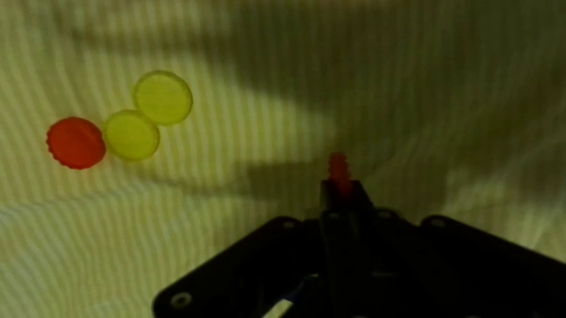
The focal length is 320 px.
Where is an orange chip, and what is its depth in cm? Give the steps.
Position in the image: (338, 165)
Edge pixels: (329, 175), (350, 173)
Apparent size = √((350 - 329)² + (175 - 173)²) = 21 px
Physical size ≈ 1.1 cm
Distance = focal length · physical size / apparent size = 320 · 1.1 / 21 = 16.8 cm
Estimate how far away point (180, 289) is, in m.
0.088
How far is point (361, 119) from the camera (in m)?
0.196
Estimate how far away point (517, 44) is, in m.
0.182
